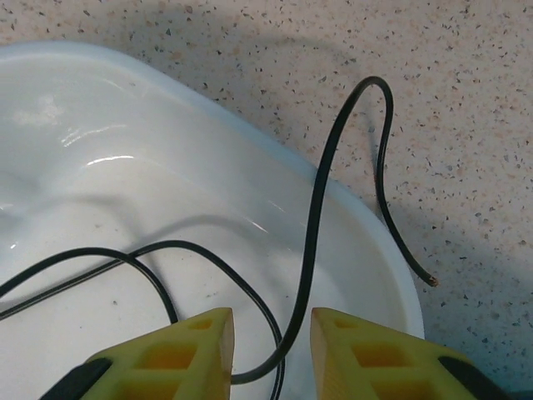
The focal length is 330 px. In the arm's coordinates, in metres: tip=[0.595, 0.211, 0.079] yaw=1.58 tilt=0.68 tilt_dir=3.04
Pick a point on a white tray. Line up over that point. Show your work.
White tray: at (99, 133)
Where the gripper would land: (262, 307)
Offset right in the picture ≈ -0.063 m
Offset up in the picture ≈ 0.068 m
Picture right, in the arm's axes = (cos(yaw), sin(yaw)) = (cos(1.58), sin(1.58)) = (-0.009, 1.000)
Picture up, in the arm's axes = (-sin(yaw), cos(yaw)) = (-1.000, -0.009)
Move = offset right × picture right + offset up × picture up = -0.063 × (-0.009, 1.000) + 0.068 × (-1.000, -0.009) = (-0.067, -0.064) m
New position = tip + move = (0.595, 0.211) + (-0.067, -0.064) = (0.528, 0.147) m
Distance to move = √((-0.067)² + (-0.064)²) = 0.093 m
Lined up already (within 0.02 m)? 0.093 ≥ 0.02, so no
